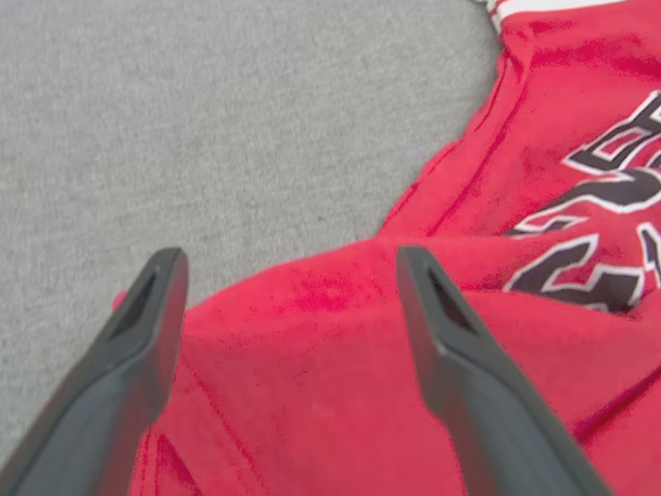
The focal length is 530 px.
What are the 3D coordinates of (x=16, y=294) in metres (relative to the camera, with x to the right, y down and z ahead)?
(-0.120, 0.018, 0.202)

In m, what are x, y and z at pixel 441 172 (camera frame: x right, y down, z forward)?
(0.045, -0.031, 0.217)

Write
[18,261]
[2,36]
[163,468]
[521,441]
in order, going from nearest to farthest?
[521,441]
[163,468]
[18,261]
[2,36]

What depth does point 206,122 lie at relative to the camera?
23.0cm

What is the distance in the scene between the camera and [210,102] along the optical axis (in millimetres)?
233

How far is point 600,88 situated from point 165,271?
22.9 cm

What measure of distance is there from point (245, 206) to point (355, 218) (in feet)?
0.149

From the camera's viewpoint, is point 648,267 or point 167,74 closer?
point 648,267

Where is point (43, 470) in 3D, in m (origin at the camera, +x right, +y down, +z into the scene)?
(-0.033, 0.026, 0.062)

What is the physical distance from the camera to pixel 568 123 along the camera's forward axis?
0.757ft

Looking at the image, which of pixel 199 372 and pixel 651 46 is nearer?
pixel 199 372

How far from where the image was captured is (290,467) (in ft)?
0.576

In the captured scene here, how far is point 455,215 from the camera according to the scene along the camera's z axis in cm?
21.2

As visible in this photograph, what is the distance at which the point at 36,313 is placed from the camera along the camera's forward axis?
0.201 m

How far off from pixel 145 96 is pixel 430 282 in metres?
0.186

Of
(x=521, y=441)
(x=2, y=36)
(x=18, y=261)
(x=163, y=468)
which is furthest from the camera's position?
(x=2, y=36)

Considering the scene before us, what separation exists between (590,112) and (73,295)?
0.230 metres

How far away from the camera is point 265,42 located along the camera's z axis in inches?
9.72

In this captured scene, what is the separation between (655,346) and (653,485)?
0.044 metres

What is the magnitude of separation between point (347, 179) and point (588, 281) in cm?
9.8

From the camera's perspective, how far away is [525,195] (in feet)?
0.725

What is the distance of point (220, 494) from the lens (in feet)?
0.569

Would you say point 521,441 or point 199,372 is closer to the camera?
point 521,441
